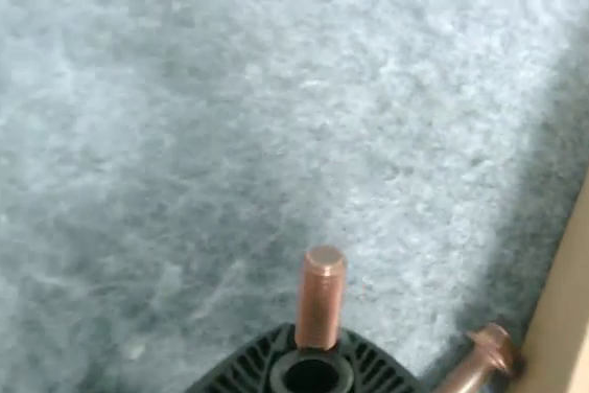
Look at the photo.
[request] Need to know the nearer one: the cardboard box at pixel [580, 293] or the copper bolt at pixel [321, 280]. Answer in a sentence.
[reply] Between the cardboard box at pixel [580, 293] and the copper bolt at pixel [321, 280], the one more in the foreground is the copper bolt.
